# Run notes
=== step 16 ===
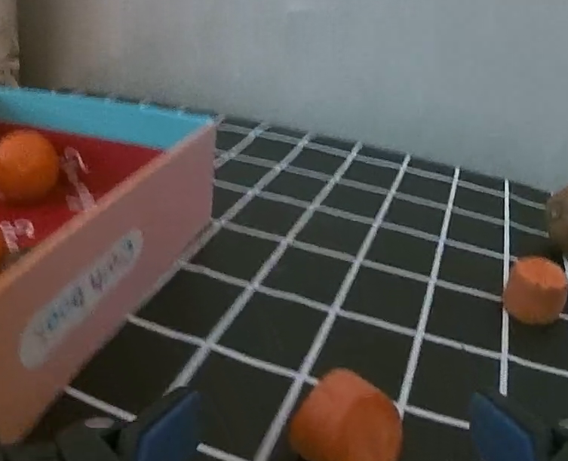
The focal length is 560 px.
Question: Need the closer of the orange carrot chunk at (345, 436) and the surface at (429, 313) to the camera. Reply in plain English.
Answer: The orange carrot chunk at (345, 436) is closer to the camera.

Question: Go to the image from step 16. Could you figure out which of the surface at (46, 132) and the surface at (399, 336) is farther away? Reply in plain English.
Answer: The surface at (46, 132) is more distant.

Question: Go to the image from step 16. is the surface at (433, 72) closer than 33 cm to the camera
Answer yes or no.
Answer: no

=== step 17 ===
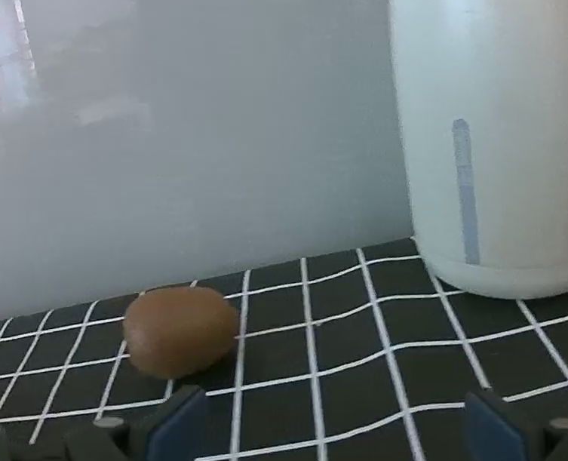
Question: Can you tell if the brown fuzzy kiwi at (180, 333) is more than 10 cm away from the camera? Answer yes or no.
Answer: yes

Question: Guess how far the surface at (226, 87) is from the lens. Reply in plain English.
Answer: It's 37 cm away.

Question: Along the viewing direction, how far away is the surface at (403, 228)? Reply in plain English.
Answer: The depth is 40 cm.

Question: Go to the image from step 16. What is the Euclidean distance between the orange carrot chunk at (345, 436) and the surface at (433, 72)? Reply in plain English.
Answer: 35 cm or so.

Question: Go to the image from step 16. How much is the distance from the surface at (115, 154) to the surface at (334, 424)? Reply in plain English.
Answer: Around 20 cm.

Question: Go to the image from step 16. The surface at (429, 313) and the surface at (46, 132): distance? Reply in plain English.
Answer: The distance is about 23 cm.

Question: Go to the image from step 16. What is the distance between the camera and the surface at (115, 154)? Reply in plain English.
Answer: It's about 30 cm away.

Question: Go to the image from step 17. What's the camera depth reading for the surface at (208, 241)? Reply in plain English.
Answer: 41 cm.

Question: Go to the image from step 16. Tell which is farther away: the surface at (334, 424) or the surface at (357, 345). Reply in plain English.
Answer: That would be the surface at (357, 345).

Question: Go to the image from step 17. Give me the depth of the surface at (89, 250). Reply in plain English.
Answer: Maybe 42 cm.

